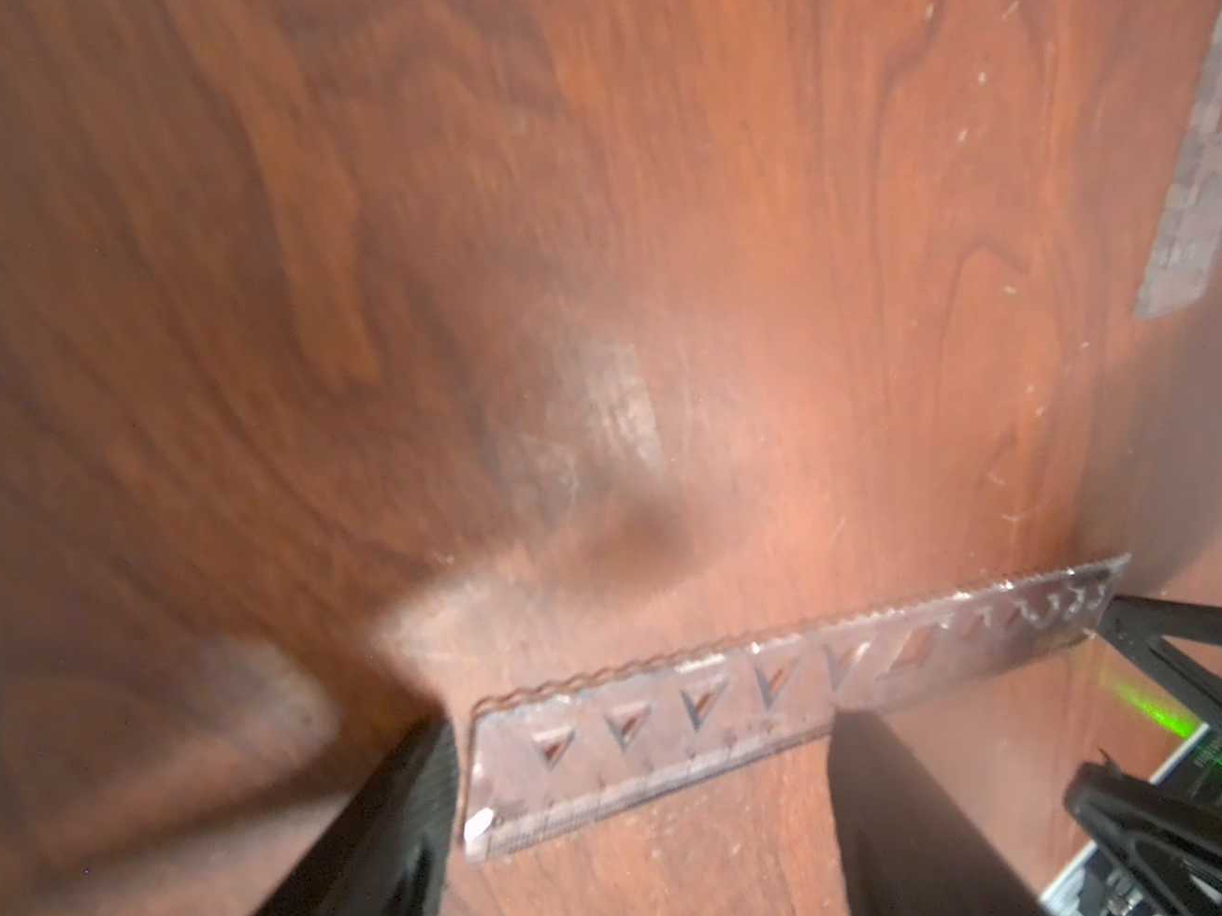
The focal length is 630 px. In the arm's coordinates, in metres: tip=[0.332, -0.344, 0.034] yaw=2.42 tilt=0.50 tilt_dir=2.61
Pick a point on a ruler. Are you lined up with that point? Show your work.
Ruler: pixel (585, 747)
Spot straight below the gripper: (605, 656)
Gap right in the picture ≈ -0.003 m
Gap up in the picture ≈ -0.019 m
Picture right, in the arm's axes = (cos(yaw), sin(yaw)) = (cos(2.42), sin(2.42)) = (-0.751, 0.661)
Picture up, in the arm's axes = (-sin(yaw), cos(yaw)) = (-0.661, -0.751)
Move = gap right · picture right + gap up · picture up = -0.003 · (-0.751, 0.661) + (-0.019) · (-0.661, -0.751) = (0.015, 0.012) m
New position = tip + move = (0.332, -0.344) + (0.015, 0.012) = (0.347, -0.332) m
Distance to move = √(0.015² + 0.012²) = 0.019 m
Lined up (within 0.02 m)? 0.019 < 0.02, so yes
